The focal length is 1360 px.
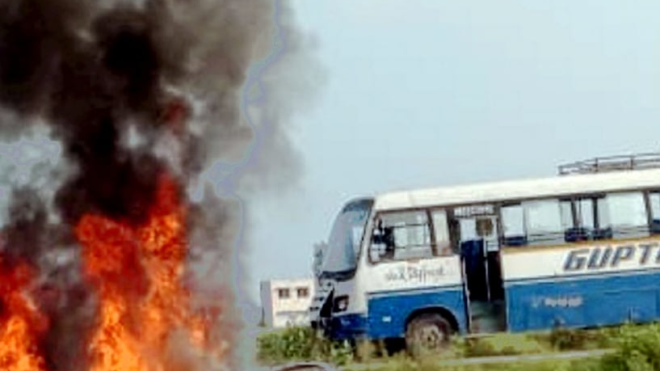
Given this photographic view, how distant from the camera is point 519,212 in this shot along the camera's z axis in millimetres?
22128

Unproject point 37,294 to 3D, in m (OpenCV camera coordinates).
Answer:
(-3.67, 1.37, 17.09)

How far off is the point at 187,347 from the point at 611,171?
8819 mm

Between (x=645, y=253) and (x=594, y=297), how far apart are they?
3.54 ft

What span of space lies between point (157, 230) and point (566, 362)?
5961mm

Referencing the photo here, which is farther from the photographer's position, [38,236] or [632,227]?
[632,227]

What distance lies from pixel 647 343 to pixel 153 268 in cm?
669

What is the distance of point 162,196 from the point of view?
17.7 m

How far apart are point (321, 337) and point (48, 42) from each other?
6.25 metres

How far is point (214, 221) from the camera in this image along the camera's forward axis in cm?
1785

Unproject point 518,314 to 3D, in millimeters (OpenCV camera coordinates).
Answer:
(3028, 2079, 21800)

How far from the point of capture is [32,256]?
17.4 metres

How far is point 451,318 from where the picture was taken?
22073 mm

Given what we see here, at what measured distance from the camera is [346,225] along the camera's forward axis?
891 inches

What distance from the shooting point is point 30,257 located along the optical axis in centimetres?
1739

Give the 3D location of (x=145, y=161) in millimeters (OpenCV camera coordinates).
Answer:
(-2405, -315, 17814)

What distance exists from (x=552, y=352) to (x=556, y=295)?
0.92m

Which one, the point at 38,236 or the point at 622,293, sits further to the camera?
the point at 622,293

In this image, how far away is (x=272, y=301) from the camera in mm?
44968

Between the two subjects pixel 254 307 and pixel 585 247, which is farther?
pixel 585 247

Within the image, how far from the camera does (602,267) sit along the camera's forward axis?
21.9 meters
